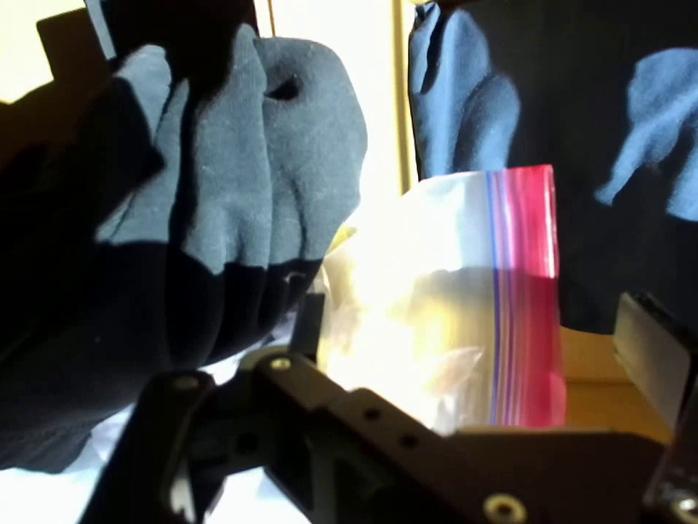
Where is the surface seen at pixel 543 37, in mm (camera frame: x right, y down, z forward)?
(126, -146, 341)

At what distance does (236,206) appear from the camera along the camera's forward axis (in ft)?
0.613

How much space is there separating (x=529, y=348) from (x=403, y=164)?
206mm

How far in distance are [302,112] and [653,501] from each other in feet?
0.513

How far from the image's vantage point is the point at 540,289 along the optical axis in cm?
17.7

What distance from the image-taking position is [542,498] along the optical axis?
0.080 m

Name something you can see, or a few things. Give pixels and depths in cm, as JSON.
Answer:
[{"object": "red-edged plastic bag", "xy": [447, 306], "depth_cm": 18.6}, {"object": "dark clothes", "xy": [228, 181], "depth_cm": 18.7}]

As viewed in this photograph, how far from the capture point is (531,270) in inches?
6.96

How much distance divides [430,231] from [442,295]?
2.3cm

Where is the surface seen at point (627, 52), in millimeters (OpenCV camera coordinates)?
(173, -130, 323)

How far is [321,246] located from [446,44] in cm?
23.1

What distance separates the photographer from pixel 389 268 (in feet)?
0.624

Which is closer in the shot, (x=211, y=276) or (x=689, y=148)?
(x=211, y=276)

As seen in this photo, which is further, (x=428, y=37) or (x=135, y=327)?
(x=428, y=37)

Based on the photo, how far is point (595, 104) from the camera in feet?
1.100

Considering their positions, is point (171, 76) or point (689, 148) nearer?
point (171, 76)

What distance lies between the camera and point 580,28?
1.092 ft

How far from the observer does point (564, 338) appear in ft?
1.393
